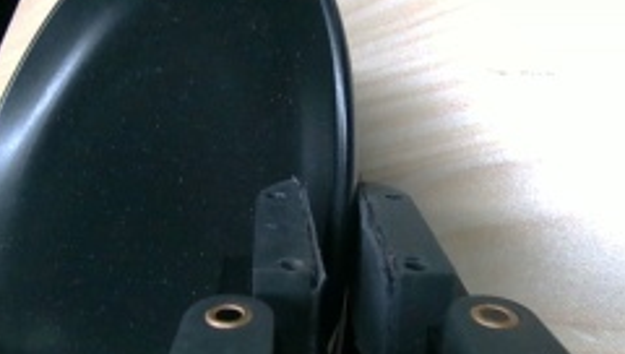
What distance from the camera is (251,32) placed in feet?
0.59

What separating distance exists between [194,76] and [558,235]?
0.423 feet

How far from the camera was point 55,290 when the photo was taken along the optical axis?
0.21 m

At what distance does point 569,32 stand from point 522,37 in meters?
0.01

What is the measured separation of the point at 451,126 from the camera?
0.16 metres

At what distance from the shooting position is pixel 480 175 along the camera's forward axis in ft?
0.50

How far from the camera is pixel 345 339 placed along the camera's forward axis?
97 mm

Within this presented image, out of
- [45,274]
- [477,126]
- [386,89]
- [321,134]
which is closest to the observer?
[321,134]

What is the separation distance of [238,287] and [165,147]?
0.425 feet

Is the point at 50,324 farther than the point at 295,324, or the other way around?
the point at 50,324

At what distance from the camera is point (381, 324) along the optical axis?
0.260 feet

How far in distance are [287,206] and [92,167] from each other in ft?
0.49

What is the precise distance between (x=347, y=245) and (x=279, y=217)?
14mm

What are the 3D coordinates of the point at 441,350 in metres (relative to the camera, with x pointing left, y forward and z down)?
(-0.016, 0.072, 0.022)

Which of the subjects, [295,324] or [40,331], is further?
[40,331]

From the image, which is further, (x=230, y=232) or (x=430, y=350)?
(x=230, y=232)

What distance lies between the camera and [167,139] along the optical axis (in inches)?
7.95

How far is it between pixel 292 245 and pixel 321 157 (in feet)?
0.17

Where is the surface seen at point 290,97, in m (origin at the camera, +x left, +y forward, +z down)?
(0.007, 0.164, -0.023)

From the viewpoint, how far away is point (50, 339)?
201mm

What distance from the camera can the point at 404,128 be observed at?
0.17m

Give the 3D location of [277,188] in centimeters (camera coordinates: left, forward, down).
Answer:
(0.7, 11.3, 0.2)

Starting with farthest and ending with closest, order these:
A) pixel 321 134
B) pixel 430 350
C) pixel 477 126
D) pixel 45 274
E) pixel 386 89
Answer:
pixel 45 274
pixel 386 89
pixel 477 126
pixel 321 134
pixel 430 350
